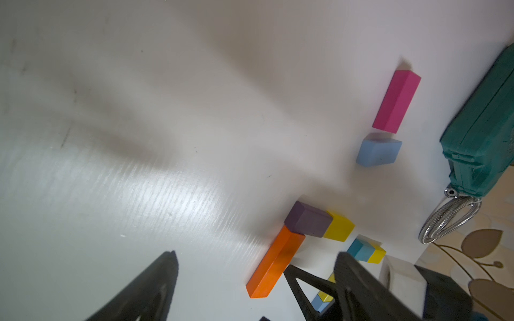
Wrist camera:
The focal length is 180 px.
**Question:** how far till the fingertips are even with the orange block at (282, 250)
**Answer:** About 75 mm.

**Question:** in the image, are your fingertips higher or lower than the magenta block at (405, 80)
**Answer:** Lower.

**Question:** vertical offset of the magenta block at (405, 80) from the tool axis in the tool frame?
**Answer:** Up: 73 mm.

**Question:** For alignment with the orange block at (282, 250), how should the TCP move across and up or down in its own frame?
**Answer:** Right: 29 mm, then down: 88 mm.

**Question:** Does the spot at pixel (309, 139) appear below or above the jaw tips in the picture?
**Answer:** Above.

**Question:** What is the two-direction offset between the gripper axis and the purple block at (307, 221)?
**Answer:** Right: 58 mm, then down: 60 mm.

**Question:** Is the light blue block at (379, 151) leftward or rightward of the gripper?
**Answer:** Right.

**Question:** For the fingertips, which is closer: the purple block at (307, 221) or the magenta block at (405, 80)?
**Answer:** The purple block.

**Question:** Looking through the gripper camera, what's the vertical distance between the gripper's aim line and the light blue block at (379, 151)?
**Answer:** Up: 1 mm.

